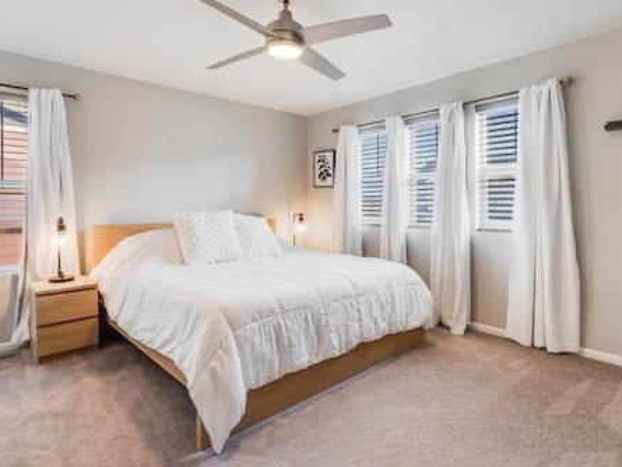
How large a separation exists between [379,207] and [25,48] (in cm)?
359

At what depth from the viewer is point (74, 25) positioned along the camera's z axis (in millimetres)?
2472

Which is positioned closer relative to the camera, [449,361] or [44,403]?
[44,403]

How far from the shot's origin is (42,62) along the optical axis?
9.97ft

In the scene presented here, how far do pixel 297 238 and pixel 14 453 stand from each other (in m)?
3.57

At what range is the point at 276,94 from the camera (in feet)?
13.2

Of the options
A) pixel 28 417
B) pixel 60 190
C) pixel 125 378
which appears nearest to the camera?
pixel 28 417

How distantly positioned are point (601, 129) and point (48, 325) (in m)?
4.29

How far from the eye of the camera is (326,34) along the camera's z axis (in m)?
1.96

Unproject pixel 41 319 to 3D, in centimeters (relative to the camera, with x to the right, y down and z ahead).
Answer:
(-196, 61, 274)

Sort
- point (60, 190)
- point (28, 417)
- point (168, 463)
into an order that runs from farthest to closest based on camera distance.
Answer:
point (60, 190) > point (28, 417) > point (168, 463)

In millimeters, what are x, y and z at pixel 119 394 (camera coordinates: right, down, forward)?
(-1177, 981, 2355)

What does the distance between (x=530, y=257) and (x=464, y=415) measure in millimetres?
1478

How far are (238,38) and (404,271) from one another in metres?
2.17

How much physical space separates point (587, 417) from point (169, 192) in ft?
12.2

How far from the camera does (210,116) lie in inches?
160

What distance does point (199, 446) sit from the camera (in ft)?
6.08

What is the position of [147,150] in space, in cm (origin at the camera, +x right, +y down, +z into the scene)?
(-163, -84, 364)

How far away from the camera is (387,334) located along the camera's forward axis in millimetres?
2791

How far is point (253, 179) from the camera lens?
4.52 metres

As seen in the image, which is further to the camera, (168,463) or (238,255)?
(238,255)

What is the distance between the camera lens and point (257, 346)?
1.96m

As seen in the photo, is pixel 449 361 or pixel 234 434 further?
pixel 449 361
